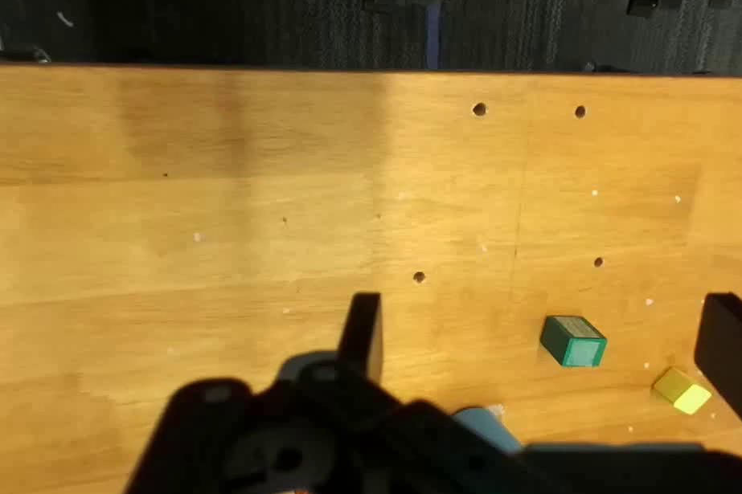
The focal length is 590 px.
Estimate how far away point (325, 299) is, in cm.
43.5
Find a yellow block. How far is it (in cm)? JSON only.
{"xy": [678, 389], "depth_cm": 58.3}
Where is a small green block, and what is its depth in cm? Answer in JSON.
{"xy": [575, 342], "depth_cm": 48.7}
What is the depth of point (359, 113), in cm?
39.4
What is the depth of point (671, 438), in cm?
63.9
